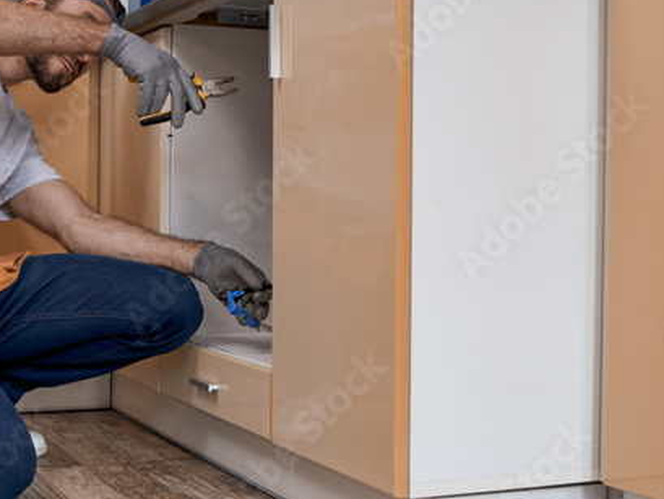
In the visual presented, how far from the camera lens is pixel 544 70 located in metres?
1.70

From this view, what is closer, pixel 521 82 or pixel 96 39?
pixel 521 82

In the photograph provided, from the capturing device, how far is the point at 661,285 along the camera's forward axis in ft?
5.28

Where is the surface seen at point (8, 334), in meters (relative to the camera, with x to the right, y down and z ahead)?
(-0.62, 0.16, 2.38)

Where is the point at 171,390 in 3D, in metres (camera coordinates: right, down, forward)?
(-0.33, 0.29, 2.53)

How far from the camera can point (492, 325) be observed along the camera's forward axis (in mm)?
1676

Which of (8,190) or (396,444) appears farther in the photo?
(8,190)

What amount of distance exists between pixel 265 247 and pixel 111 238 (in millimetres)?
339

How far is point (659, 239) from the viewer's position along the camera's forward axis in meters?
1.61

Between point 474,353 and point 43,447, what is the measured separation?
112 centimetres

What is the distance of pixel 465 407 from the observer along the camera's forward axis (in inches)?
65.4

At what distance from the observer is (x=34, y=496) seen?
6.98 ft

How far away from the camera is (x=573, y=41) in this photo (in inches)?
67.5

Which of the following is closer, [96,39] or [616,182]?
[616,182]

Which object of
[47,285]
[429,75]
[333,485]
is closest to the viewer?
[429,75]

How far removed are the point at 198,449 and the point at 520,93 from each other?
1.15m

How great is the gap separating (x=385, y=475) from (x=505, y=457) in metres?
0.17

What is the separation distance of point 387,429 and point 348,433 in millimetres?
134

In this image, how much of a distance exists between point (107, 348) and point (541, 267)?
106 cm

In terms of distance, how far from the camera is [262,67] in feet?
8.62

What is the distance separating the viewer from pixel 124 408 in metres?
3.02

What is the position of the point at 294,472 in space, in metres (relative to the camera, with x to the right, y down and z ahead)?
(-0.06, 0.37, 2.07)

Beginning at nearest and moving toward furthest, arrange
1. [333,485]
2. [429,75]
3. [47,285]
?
[429,75] < [333,485] < [47,285]
